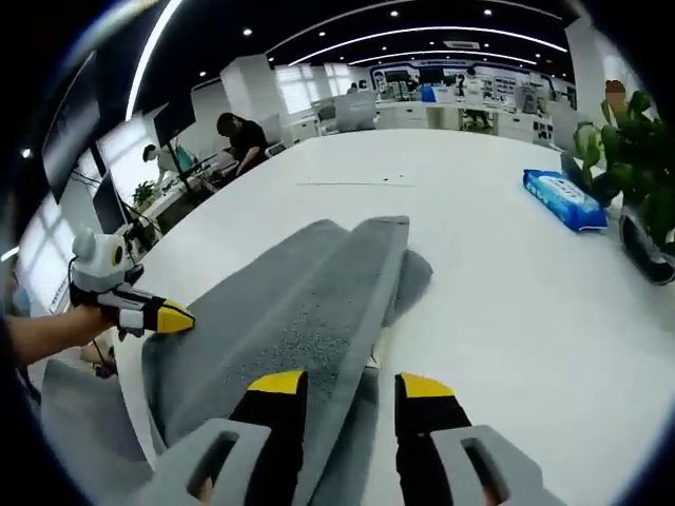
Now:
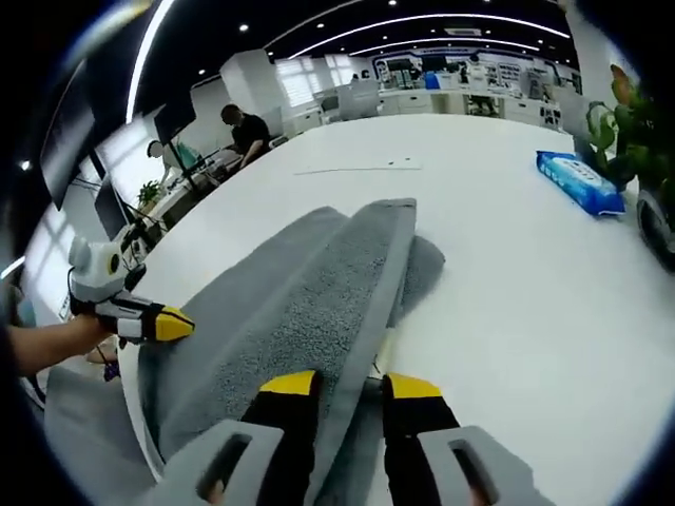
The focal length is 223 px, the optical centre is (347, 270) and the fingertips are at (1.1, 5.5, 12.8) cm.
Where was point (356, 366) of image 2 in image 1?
[353, 366]
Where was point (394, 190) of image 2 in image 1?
[389, 206]
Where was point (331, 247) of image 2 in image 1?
[335, 257]
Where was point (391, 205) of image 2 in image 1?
[387, 221]
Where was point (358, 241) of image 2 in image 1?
[358, 253]
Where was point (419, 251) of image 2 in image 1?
[410, 263]
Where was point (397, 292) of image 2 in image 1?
[390, 300]
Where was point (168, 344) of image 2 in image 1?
[170, 340]
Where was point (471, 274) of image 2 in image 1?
[457, 284]
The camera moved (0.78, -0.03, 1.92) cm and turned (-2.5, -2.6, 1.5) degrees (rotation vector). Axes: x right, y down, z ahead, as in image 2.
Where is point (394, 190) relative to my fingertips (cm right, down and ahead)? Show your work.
In image 1: (389, 206)
Lens distortion: small
Corrected for the turn = (389, 206) rotated by (2.5, 2.6, -1.5) degrees = (398, 193)
Shift in x = 398 − 394 = 4 px, too small to triangulate
Depth by eye ≈ 30.0 cm
Right of the camera ≈ 6.9 cm
Down from the camera ≈ -11.5 cm
From the fingertips = (right, down, depth) − fingertips = (6.9, -11.5, 30.0) − (1.1, 5.5, 12.8) = (5.8, -17.0, 17.2) cm
Would closing now pinch that exact spot? no
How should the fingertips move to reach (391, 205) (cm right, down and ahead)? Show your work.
In image 1: (387, 221)
Lens distortion: small
Corrected for the turn = (387, 221) rotated by (2.5, 2.6, -1.5) degrees = (397, 209)
Shift in x = 397 − 391 = 6 px, too small to triangulate
Depth by eye ≈ 20.1 cm
Right of the camera ≈ 4.2 cm
Down from the camera ≈ -6.2 cm
From the fingertips = (right, down, depth) − fingertips = (4.2, -6.2, 20.1) − (1.1, 5.5, 12.8) = (3.1, -11.7, 7.3) cm
Would closing now pinch that exact spot? no
